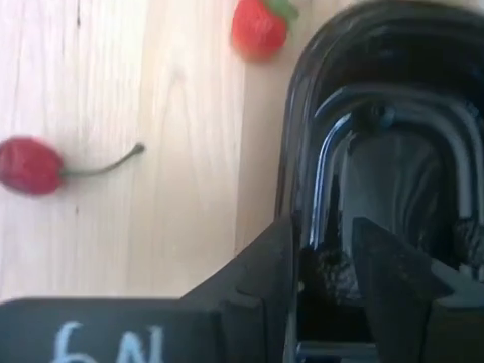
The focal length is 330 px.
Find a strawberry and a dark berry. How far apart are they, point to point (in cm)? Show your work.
Strawberry: at (257, 25), depth ≈ 14.8 cm
Dark berry: at (326, 277), depth ≈ 14.7 cm
Gap in the image plane ≈ 11.8 cm
Depth gap = 14.8 - 14.7 = 0.1 cm
Distance = √(gap in the image plane² + depth gap²) = √(11.8² + 0.1²) = 11.8 cm
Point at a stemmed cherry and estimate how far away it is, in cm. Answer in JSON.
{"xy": [23, 163], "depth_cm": 11.9}
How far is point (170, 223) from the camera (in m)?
0.150
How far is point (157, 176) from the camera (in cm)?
14.8
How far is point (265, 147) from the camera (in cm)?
16.3
